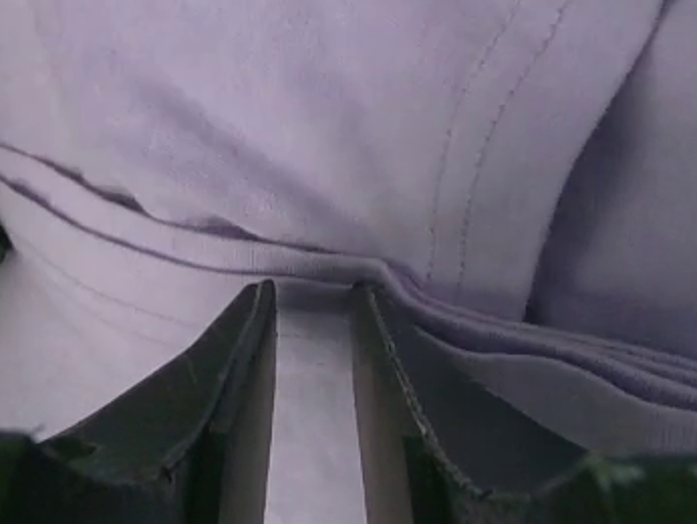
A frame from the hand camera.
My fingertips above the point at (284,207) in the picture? No.
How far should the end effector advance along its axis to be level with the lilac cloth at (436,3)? Approximately 0.022 meters.
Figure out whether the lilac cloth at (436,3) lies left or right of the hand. right
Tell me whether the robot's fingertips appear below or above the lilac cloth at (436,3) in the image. Below.
